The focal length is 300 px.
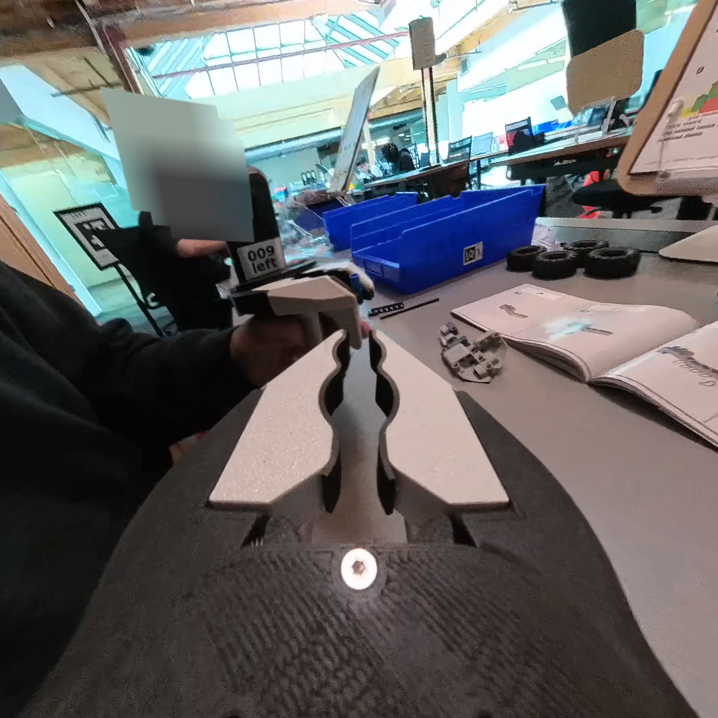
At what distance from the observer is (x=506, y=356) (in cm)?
30.3

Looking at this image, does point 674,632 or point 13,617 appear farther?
point 13,617

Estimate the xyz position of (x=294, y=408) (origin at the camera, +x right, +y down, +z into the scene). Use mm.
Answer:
(-19, 14, 87)

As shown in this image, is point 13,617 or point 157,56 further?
point 157,56

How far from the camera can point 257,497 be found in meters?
0.06

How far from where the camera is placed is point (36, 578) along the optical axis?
16.1cm

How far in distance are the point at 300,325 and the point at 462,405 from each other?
130 millimetres

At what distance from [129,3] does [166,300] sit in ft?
15.72

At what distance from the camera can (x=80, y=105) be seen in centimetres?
485.5

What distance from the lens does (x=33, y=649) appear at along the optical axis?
0.469 ft

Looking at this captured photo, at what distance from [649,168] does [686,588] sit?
18.02 inches

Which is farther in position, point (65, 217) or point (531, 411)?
point (65, 217)

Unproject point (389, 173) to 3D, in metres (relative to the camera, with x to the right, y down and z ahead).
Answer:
(0.449, -2.705, 4.388)

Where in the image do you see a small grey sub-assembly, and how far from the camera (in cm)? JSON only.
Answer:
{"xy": [472, 355], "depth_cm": 29.6}

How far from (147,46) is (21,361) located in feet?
19.77

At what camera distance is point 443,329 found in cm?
34.7

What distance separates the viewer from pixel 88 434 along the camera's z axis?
24.3 cm

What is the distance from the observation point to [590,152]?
1634mm
